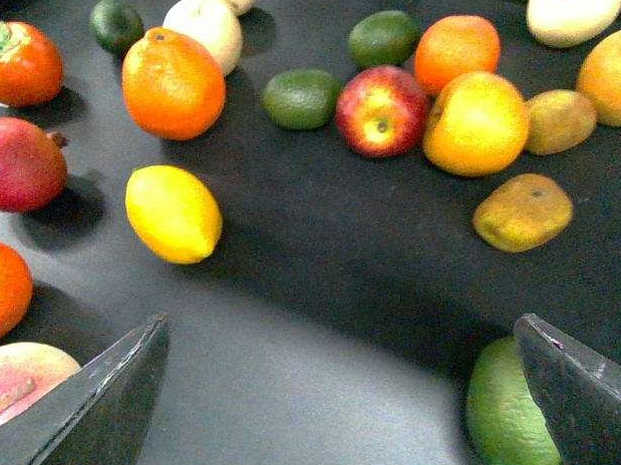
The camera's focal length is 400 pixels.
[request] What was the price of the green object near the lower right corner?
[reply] The price of that object cannot be determined from the photograph.
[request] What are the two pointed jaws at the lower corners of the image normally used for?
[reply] Grasping and holding objects.
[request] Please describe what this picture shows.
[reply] Numerous colorful items resembling fruits and vegetables, in shades of red, orange, yellow, green and cream, are scattered across a dark surface, with the tips of a gripper visible at the lower edges.
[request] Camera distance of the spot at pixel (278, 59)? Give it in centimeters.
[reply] 48.7 centimeters
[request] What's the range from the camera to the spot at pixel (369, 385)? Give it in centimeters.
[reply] 26.8 centimeters
